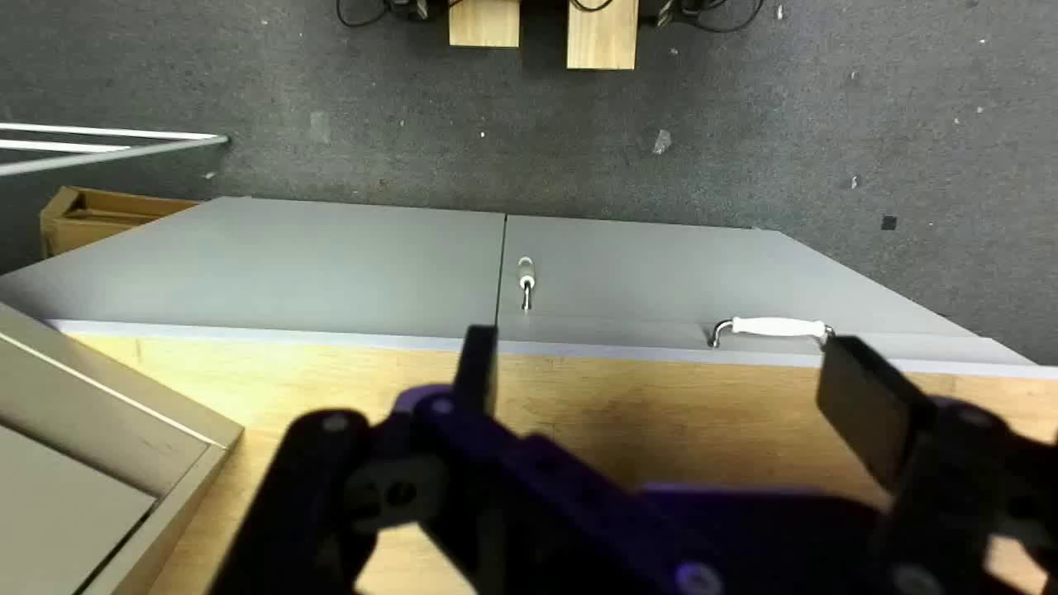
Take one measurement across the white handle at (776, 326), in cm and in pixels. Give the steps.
Actual span: about 10.6 cm
Edges: (732, 323), (827, 330)
Span in pixels = sqrt((827 - 732)^2 + (330 - 323)^2) = 95 px
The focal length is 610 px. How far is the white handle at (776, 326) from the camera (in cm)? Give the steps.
Distance = focal length * actual span / span in pixels = 610 * 10.6 / 95 = 68.1 cm
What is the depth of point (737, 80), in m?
1.429
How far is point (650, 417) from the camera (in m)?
0.605
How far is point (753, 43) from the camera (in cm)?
140.5
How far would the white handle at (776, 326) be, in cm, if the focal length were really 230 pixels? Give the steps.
Distance = focal length * actual span / span in pixels = 230 * 10.6 / 95 = 25.7 cm
